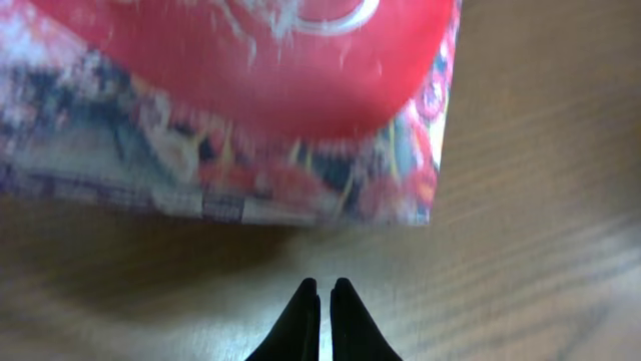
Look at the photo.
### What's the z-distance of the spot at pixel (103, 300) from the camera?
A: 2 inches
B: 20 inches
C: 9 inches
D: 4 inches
D: 4 inches

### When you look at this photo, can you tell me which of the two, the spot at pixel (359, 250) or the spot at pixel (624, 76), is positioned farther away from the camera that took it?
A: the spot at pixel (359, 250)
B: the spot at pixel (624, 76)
B: the spot at pixel (624, 76)

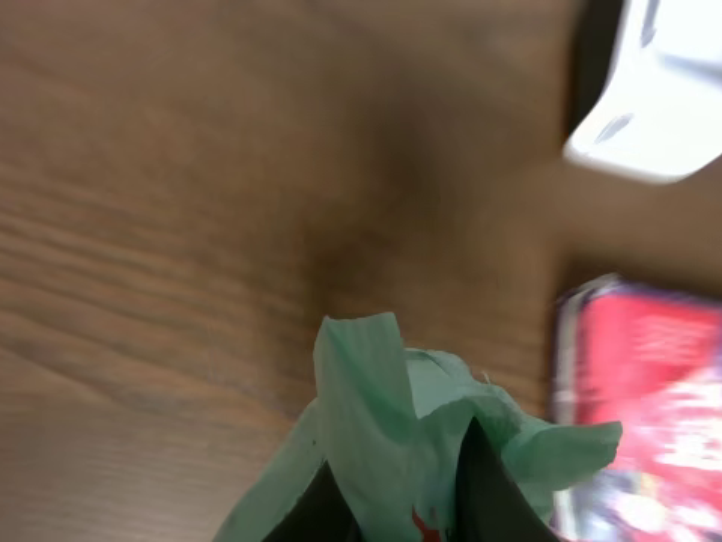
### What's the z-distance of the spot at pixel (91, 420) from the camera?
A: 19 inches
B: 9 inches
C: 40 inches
B: 9 inches

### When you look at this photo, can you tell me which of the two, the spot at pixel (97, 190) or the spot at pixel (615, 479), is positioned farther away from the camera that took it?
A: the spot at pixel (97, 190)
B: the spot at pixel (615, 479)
A: the spot at pixel (97, 190)

